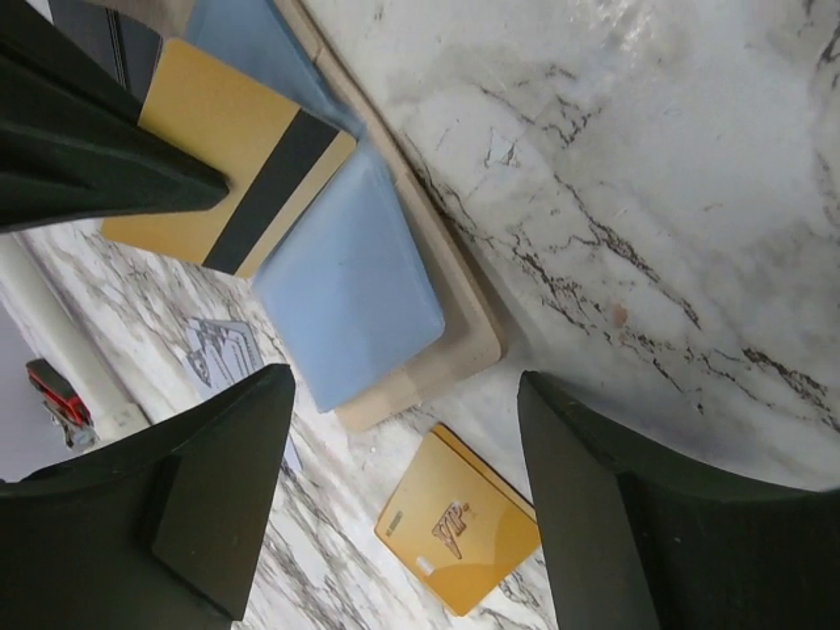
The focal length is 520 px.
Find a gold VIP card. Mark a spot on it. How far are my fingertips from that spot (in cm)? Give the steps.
Where the fingertips would meet: at (401, 386), depth ≈ 14.9 cm
Gold VIP card: at (460, 528), depth ≈ 19.9 cm
Ahead = object depth - fingertip depth = 19.9 - 14.9 = 5.0 cm
Right of the fingertips ≈ 2.1 cm
Down from the fingertips ≈ 6.2 cm
Distance = √(ahead² + right² + down²) = √(5.0² + 2.1² + 6.2²) = 8.2 cm
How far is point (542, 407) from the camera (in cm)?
12.5
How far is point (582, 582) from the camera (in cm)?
9.3
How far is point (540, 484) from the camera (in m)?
0.127
